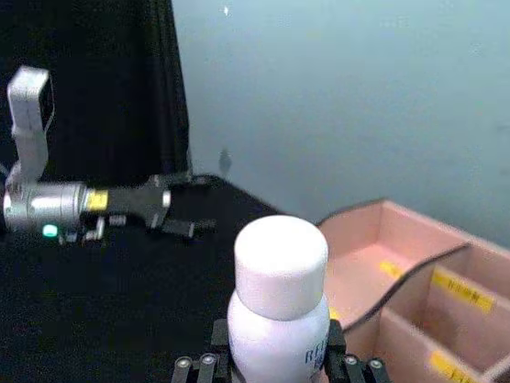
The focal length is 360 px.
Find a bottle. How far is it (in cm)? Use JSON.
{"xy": [277, 309], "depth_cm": 12.2}
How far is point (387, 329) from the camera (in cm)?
28.5
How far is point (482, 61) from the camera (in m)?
0.359
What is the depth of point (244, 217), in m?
0.712
